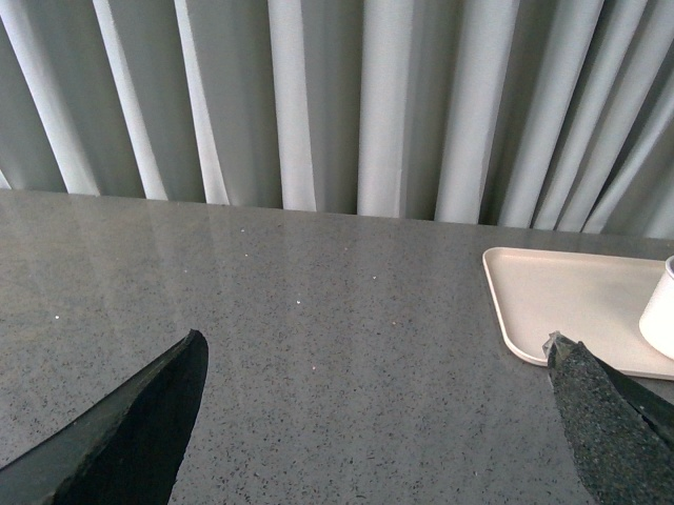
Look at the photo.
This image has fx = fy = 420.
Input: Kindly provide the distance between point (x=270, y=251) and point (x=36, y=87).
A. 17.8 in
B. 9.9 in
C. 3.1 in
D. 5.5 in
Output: A
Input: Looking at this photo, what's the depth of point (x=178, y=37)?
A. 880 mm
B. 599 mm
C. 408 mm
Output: B
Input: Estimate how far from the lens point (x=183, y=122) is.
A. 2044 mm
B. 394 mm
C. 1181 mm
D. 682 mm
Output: D
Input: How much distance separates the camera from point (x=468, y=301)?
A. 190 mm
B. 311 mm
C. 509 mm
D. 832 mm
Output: C
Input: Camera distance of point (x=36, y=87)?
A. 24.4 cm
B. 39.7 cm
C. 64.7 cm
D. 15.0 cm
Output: C
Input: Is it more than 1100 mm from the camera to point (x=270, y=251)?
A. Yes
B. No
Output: B
